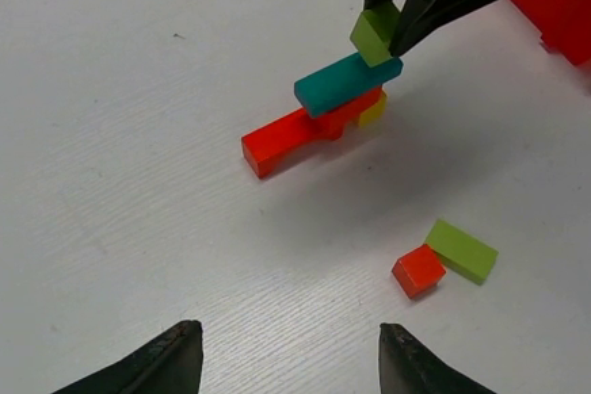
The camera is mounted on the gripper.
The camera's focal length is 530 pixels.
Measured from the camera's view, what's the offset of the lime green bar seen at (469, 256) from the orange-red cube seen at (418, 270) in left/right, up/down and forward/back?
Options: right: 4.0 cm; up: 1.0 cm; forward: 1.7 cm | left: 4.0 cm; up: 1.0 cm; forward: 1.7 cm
right: 4.0 cm; up: 1.0 cm; forward: 1.7 cm

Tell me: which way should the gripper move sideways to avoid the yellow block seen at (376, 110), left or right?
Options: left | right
left

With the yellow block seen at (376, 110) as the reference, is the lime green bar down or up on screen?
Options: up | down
down

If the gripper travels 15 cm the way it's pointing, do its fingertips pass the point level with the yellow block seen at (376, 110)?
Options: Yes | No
No

